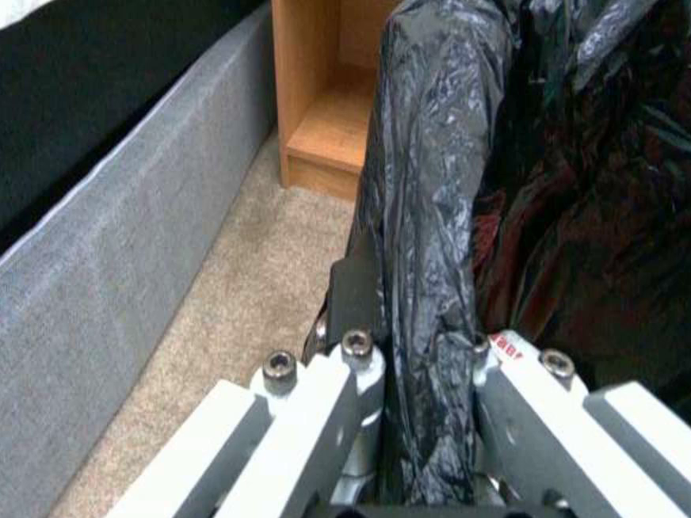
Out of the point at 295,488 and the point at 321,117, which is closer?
the point at 295,488

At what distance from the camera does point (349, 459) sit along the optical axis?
0.098 m

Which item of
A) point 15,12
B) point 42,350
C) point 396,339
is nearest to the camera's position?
point 396,339

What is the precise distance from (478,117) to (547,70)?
0.196ft

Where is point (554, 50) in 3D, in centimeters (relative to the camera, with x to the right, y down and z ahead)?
(7.6, -5.7, 13.6)

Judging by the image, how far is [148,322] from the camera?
46.7 centimetres

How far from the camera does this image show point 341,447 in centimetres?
8.6

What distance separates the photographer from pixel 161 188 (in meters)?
0.453

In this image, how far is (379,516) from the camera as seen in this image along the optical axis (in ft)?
0.200

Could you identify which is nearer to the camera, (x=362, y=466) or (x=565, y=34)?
(x=362, y=466)

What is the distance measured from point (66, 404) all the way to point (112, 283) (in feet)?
0.307

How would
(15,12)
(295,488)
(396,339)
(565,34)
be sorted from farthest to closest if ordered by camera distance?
(15,12) > (565,34) > (396,339) > (295,488)

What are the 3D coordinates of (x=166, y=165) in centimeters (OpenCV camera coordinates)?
(-21.1, -8.4, 45.7)

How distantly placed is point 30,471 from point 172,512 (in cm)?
40.0

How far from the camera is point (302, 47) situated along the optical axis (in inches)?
25.76

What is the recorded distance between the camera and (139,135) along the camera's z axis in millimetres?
447

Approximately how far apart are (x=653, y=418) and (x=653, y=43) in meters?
0.124

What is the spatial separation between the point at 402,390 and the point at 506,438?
24 millimetres

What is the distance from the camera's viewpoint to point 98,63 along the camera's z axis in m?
0.391

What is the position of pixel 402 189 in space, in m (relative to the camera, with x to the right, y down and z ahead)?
(0.015, -0.014, 0.103)

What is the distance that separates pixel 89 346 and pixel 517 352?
0.417 meters

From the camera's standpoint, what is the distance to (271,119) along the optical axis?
790mm

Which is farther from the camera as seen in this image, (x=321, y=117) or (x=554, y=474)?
(x=321, y=117)
